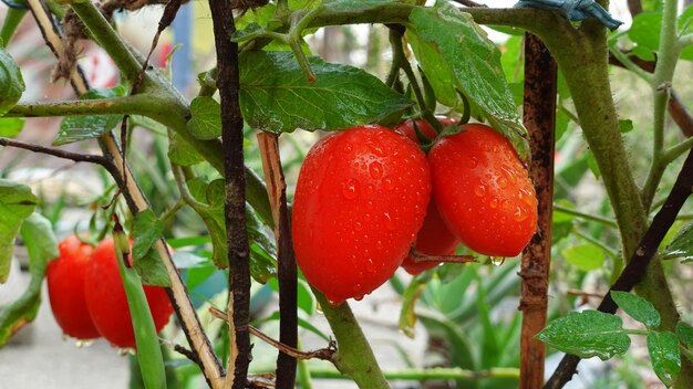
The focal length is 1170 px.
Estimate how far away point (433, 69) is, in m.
0.465
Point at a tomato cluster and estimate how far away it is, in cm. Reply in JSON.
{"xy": [405, 202], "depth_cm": 44.2}
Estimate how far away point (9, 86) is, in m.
0.419
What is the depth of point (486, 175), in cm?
45.1
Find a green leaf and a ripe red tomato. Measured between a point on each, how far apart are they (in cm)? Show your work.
Green leaf: at (308, 100), depth ≈ 45.5 cm
Ripe red tomato: at (359, 209), depth ≈ 43.7 cm
Offset in the image plane ≈ 4.7 cm
Depth offset = 45.5 − 43.7 = 1.8 cm
Distance = √(offset in the image plane² + depth offset²) = √(4.7² + 1.8²) = 5.0 cm
